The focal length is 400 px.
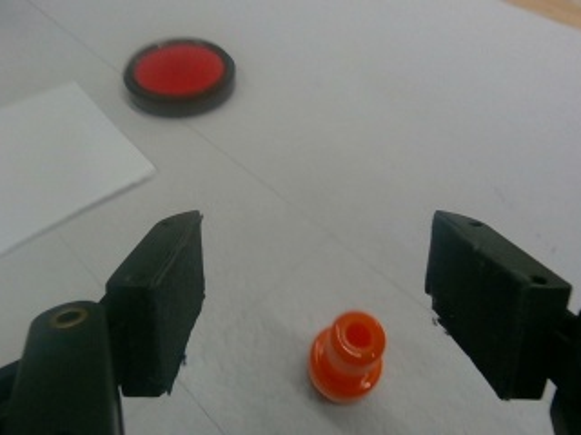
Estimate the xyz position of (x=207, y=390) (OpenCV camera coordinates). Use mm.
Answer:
(-31, 65, 147)

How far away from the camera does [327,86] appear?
0.862 feet

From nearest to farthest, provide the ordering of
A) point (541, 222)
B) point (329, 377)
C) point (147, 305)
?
point (147, 305)
point (329, 377)
point (541, 222)

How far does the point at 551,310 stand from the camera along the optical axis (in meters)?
0.068

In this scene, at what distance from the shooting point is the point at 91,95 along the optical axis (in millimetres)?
246

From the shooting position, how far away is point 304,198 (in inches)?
8.03

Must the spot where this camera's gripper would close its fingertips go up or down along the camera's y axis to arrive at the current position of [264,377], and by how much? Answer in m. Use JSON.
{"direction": "down", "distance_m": 0.055}

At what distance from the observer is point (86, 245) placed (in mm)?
181

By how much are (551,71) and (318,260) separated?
23.9 cm

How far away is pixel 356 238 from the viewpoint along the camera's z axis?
0.627ft

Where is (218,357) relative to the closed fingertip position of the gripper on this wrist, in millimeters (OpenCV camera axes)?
(-34, 49, 42)

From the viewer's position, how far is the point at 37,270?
171 millimetres

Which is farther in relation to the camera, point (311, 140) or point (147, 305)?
point (311, 140)

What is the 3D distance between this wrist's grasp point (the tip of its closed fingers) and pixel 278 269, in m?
0.069

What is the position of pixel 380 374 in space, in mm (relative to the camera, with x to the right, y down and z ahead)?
(32, 55, 140)

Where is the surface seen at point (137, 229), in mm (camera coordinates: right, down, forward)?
(-74, 6, 188)

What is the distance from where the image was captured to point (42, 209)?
0.628 feet

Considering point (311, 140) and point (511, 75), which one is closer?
point (311, 140)

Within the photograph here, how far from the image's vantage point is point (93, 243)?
0.595 ft

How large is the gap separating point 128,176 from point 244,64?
120mm

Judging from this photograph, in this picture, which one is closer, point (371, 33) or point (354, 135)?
point (354, 135)

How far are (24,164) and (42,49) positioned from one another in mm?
116

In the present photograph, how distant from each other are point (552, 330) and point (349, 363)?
6.6 cm

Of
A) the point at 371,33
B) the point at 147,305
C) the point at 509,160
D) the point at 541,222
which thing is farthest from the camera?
the point at 371,33

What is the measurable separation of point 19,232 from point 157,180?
68mm

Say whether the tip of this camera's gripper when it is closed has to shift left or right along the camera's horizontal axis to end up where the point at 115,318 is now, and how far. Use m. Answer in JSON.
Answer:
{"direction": "left", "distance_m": 0.037}

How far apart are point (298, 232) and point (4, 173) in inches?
6.26
